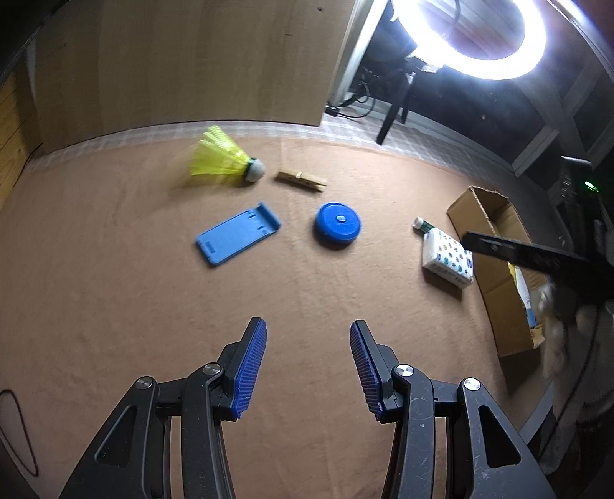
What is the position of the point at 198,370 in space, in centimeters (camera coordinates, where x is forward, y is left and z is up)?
(7.3, 4.0, -4.0)

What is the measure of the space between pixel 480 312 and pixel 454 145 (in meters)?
0.527

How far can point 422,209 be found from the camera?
321mm

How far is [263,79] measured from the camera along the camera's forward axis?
0.272 m

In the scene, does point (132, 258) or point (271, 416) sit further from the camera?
point (132, 258)

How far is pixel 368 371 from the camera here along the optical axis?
81mm

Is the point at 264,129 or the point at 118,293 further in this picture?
the point at 264,129

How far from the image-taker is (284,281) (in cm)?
21.5

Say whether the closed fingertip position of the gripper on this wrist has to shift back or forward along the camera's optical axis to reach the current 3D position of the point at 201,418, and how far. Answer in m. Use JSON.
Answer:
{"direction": "back", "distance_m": 0.079}

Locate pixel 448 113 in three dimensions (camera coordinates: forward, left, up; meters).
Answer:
(0.497, -0.407, 0.431)

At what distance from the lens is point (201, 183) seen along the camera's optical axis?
24.2 cm

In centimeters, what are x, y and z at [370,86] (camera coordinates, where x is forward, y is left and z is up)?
(36.2, -12.2, 34.7)

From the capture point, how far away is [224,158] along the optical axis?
0.223 m

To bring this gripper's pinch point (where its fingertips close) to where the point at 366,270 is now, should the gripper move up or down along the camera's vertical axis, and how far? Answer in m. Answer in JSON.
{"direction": "up", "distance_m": 0.025}

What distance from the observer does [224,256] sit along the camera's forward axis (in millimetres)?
205

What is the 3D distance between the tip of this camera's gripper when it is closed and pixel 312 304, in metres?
0.082

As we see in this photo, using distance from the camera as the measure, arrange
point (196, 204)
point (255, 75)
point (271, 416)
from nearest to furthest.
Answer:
point (271, 416), point (196, 204), point (255, 75)

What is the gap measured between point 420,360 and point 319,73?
41.1cm

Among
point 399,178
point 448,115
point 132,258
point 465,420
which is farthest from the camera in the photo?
point 448,115

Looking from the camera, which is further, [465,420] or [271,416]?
[271,416]

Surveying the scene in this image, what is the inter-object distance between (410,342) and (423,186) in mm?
265

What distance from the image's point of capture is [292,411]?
16.4 cm

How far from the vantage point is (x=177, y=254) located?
199 millimetres

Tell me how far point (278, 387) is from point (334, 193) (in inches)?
8.85

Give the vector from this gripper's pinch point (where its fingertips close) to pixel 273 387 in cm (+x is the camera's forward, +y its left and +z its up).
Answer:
(3.9, 2.8, -6.7)

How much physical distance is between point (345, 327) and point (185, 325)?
0.141 m

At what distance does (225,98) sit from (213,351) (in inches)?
13.53
